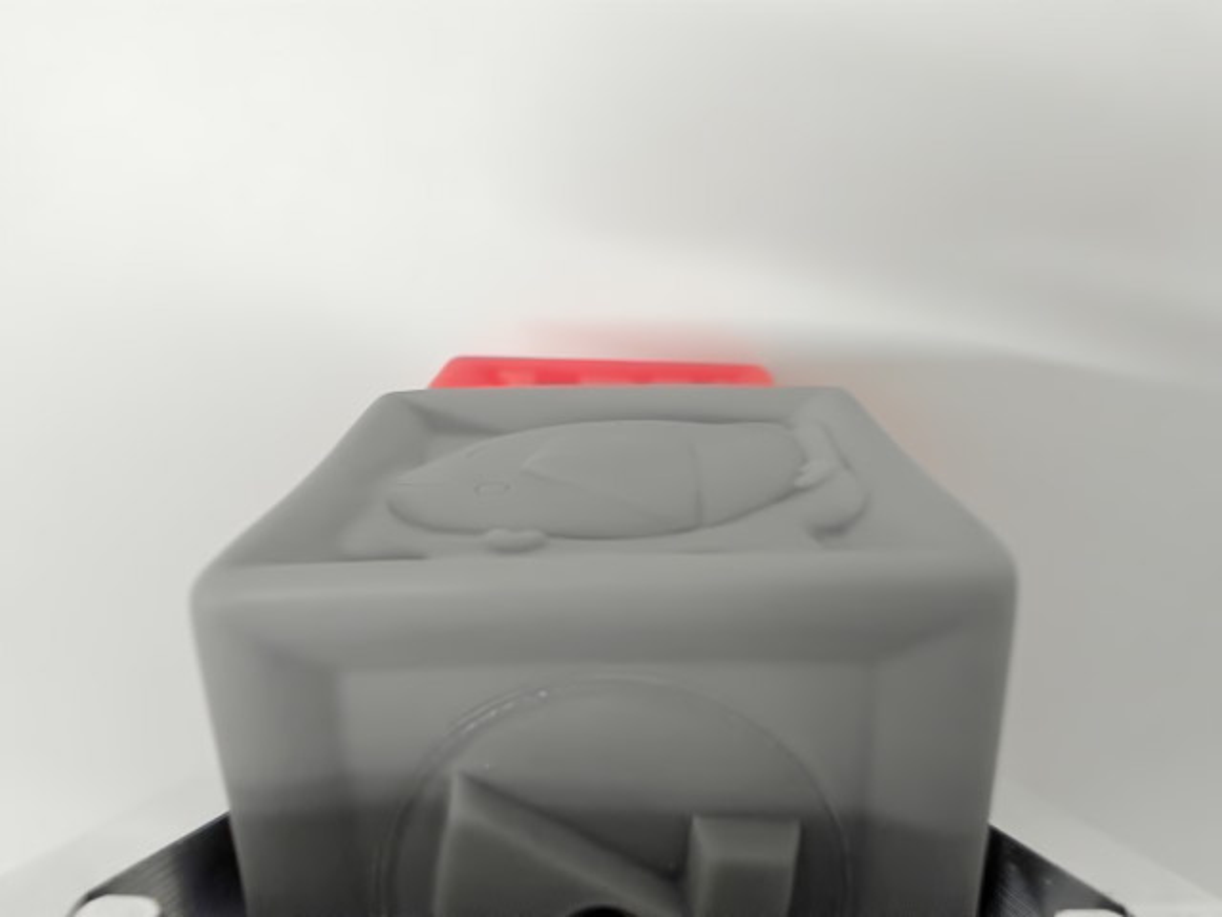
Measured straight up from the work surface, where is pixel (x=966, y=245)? 0cm
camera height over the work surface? 17cm
